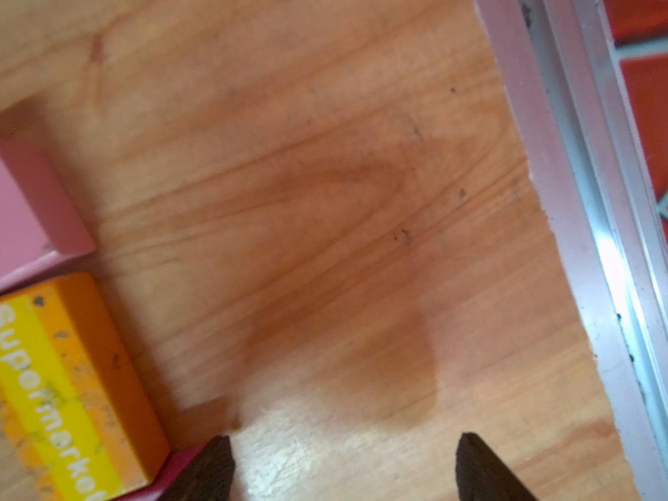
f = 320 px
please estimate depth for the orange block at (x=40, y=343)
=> Depth: 84 mm.
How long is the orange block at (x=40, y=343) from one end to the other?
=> 58 mm or so.
